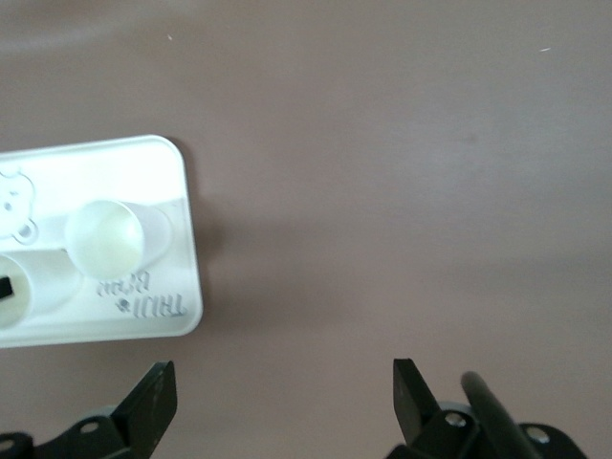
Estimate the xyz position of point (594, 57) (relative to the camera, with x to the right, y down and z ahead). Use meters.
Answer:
(0.277, -0.168, 0.356)

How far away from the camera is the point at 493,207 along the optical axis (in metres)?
0.377

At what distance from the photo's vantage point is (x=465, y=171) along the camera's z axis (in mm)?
376

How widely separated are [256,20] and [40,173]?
29.7 centimetres

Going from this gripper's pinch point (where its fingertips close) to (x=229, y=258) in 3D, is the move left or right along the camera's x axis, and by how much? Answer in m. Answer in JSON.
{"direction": "left", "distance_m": 0.075}

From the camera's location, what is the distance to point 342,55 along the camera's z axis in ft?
1.236

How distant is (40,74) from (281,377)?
1.415 ft

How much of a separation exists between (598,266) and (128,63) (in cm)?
53.6

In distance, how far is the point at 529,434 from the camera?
9.5 cm

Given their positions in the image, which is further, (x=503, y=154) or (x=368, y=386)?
(x=368, y=386)

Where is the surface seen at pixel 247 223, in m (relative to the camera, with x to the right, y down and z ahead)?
(-0.066, -0.008, 0.402)

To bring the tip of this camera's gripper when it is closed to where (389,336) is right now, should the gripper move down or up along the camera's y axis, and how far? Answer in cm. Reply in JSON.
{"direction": "down", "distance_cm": 5.4}

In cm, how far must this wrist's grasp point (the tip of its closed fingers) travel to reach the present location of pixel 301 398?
28.1

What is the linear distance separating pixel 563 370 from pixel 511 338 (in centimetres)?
6.4

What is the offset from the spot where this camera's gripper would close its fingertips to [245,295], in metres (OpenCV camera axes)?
(-0.059, 0.012, 0.245)

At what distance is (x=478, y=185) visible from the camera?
37.6 cm

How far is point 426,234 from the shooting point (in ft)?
1.265

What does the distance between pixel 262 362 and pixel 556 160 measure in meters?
0.374

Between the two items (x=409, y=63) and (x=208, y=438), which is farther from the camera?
(x=208, y=438)

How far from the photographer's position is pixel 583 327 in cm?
37.9

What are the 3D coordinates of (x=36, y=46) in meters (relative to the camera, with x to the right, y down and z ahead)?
(-0.300, -0.204, 0.405)

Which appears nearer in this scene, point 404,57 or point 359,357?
point 404,57

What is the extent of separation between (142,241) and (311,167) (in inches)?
7.21

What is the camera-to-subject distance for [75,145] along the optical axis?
403 mm

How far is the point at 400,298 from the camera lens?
15.50 inches
